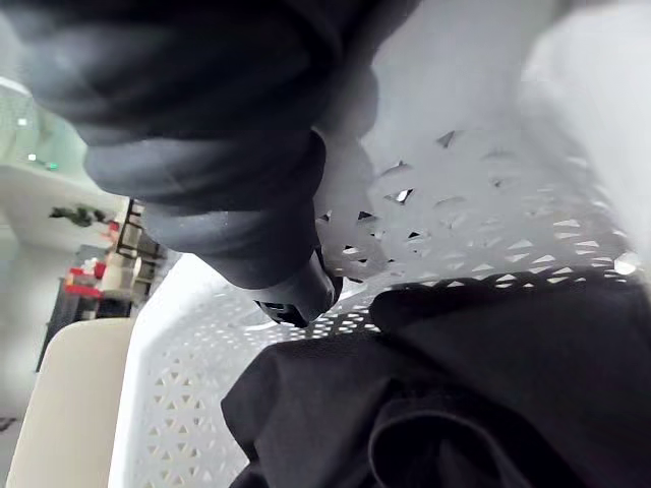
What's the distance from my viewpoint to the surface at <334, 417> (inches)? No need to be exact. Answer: Somewhere near 5 in.
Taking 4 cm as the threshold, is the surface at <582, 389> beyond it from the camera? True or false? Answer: true
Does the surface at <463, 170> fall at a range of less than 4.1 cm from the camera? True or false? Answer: false
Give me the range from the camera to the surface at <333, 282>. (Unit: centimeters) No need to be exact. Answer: The camera is 12 cm from the surface at <333, 282>.
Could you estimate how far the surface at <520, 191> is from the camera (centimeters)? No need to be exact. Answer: Close to 10 cm.
